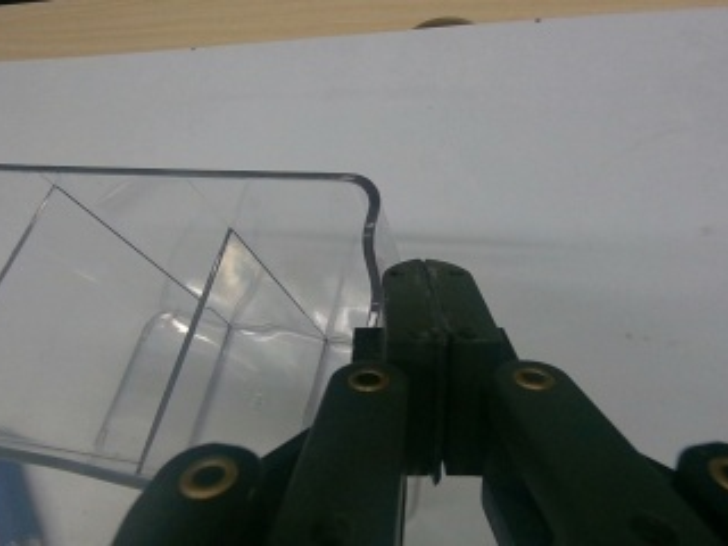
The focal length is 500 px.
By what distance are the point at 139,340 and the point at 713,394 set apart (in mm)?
209

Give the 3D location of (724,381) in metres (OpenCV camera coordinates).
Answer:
(0.114, 0.034, 0.152)

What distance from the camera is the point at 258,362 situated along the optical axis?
0.19 meters

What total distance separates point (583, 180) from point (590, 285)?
0.154 ft

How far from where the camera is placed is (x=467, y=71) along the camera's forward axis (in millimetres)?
239

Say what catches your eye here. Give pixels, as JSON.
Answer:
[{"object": "organizer", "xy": [126, 308]}]

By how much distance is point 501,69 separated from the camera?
0.23m

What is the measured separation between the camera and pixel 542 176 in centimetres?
20.3

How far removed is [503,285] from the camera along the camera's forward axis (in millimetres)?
184

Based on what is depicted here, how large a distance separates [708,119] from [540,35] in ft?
0.29

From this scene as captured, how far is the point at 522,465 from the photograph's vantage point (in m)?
0.06

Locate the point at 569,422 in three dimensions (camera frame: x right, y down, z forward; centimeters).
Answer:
(2.6, 1.9, 6.2)

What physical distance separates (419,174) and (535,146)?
0.167ft

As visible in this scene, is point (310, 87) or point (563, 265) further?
point (310, 87)

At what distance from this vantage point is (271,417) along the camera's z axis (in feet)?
0.59

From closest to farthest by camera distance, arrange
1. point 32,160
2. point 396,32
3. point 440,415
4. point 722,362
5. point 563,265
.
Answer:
1. point 440,415
2. point 722,362
3. point 563,265
4. point 396,32
5. point 32,160

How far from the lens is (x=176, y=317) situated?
0.673ft

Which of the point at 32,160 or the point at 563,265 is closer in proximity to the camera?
the point at 563,265
